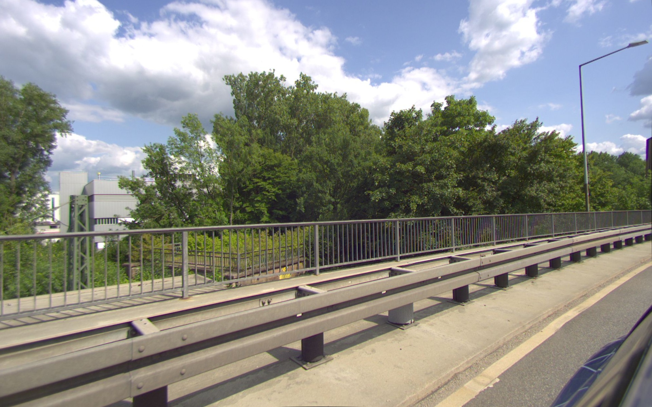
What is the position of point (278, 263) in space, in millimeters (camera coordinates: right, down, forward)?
(-2888, 4127, 22680)

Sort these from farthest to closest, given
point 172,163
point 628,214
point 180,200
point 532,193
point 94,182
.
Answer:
1. point 94,182
2. point 180,200
3. point 172,163
4. point 628,214
5. point 532,193

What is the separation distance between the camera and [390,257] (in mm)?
19063

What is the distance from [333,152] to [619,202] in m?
25.3

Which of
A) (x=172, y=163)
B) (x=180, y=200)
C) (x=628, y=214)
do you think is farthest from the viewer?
(x=180, y=200)

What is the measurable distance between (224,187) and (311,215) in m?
10.1

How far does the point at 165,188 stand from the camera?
34.0m

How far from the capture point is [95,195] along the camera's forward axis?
79.7 m

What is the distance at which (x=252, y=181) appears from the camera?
37813 millimetres

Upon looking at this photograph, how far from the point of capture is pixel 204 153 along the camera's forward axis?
3356 centimetres

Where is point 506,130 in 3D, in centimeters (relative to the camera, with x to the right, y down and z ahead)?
(1015, -367, 1852)

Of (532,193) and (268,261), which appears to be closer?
(532,193)

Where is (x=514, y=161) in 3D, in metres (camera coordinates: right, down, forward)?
(10.97, -2.06, 19.14)

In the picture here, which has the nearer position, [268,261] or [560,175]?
[560,175]

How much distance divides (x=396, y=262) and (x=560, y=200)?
9.43 meters

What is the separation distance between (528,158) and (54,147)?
92.0m

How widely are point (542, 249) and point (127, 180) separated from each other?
32408 mm

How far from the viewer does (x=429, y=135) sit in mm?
19775

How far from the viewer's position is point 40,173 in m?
74.0

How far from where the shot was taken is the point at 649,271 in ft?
23.8

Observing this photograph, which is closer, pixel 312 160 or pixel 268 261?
pixel 268 261

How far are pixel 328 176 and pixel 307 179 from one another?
4.72m

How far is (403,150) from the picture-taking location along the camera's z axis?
20073 millimetres
